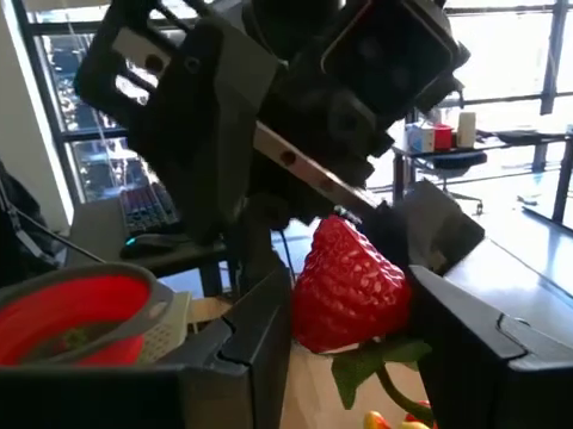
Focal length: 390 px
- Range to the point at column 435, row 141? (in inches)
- roughly 88.2 in
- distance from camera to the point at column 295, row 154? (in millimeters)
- roughly 162 mm
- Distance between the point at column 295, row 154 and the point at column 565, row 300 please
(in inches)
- roughly 97.6 in
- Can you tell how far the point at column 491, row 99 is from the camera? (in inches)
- roughly 145.9 in
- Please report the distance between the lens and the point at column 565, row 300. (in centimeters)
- roughly 202.5 cm
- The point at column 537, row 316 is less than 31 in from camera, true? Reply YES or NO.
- NO
